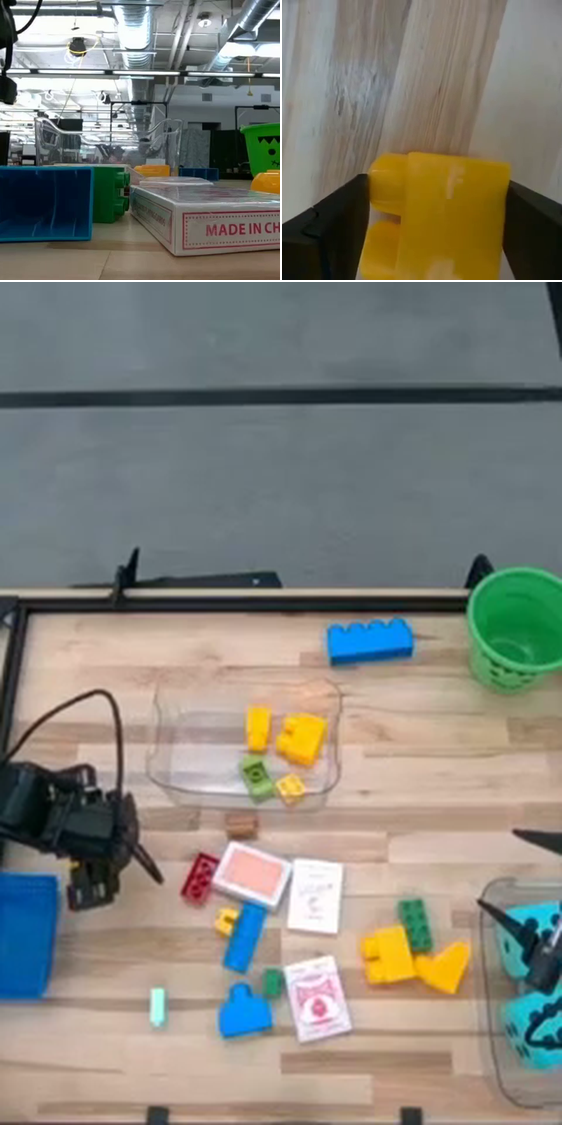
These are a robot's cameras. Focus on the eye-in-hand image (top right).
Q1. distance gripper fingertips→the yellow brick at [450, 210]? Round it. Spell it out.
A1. Two centimetres

